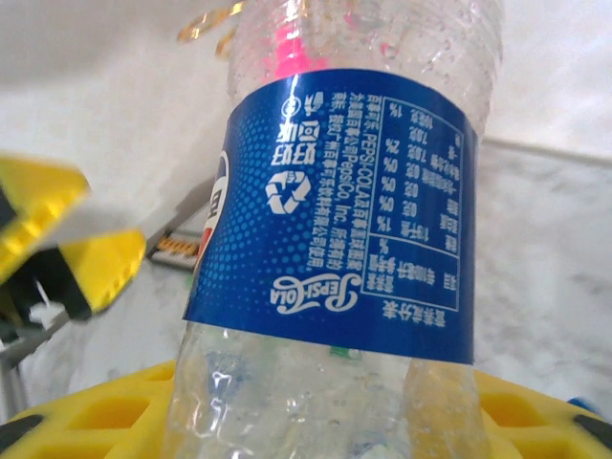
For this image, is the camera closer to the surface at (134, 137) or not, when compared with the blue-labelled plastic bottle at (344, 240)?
no
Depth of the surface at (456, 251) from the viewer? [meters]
0.067 meters
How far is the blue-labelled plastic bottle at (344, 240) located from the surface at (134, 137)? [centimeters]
68.0 centimeters
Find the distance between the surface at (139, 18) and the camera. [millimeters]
586 millimeters
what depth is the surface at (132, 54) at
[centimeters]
59.8 centimeters
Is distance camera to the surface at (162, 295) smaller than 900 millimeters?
yes
